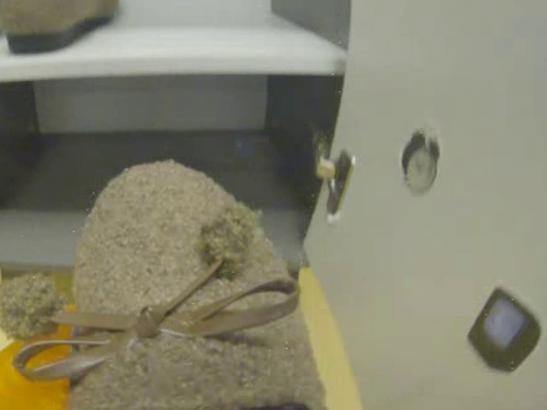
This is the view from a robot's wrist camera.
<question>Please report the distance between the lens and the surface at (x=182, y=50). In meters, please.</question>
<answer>Estimated at 0.284 m.</answer>
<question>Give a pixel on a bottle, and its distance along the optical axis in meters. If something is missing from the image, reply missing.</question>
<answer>missing</answer>
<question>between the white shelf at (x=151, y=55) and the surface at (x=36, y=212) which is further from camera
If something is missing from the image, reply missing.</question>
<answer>The surface at (x=36, y=212) is further.</answer>
